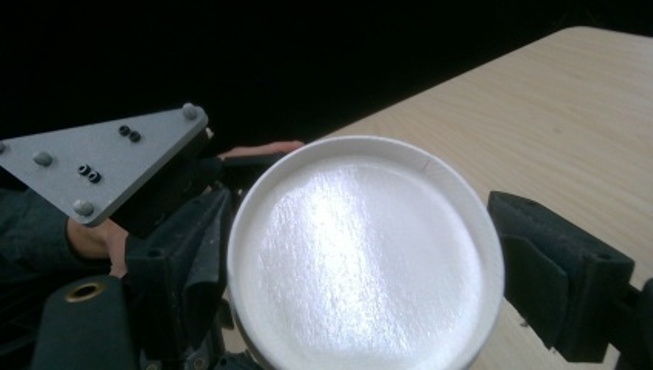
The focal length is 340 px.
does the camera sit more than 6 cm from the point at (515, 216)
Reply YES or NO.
YES
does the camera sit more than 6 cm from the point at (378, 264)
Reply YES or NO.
YES
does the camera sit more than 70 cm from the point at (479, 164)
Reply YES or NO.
NO
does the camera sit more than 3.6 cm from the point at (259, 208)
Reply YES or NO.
YES
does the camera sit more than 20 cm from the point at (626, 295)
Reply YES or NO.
NO
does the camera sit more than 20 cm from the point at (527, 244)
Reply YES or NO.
NO
